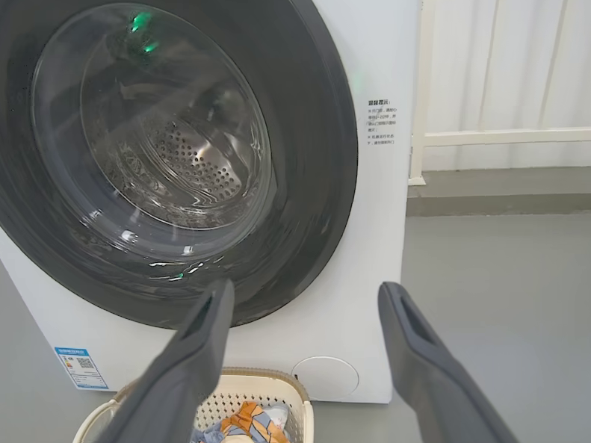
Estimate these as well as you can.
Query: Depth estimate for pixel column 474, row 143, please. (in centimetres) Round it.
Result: Pixel column 474, row 143 sits about 121 centimetres away.
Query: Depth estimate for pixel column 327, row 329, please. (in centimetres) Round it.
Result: Pixel column 327, row 329 sits about 53 centimetres away.
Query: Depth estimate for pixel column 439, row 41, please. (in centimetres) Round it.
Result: Pixel column 439, row 41 sits about 112 centimetres away.
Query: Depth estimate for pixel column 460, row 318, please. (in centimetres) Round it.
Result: Pixel column 460, row 318 sits about 80 centimetres away.
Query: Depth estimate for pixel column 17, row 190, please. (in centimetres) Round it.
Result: Pixel column 17, row 190 sits about 45 centimetres away.
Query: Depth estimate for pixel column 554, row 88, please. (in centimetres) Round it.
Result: Pixel column 554, row 88 sits about 113 centimetres away.
